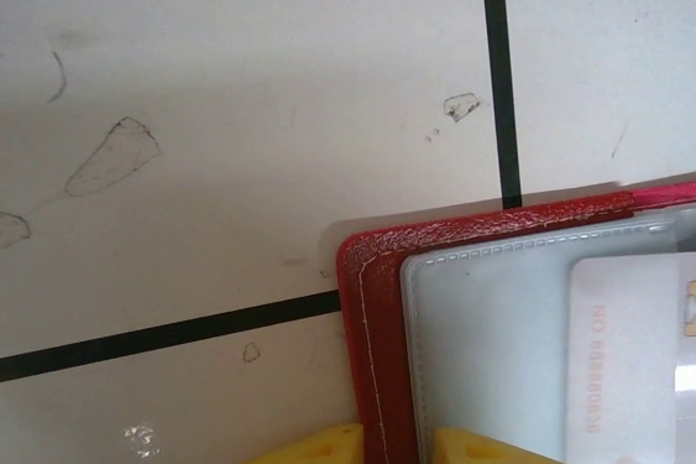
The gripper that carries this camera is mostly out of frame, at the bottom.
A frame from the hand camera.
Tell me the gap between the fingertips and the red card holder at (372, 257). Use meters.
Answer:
Around 0.038 meters to the red card holder at (372, 257).
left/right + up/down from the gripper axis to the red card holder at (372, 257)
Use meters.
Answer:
The sideways and vertical offset from the gripper's axis to the red card holder at (372, 257) is 0.005 meters left and 0.037 meters up.
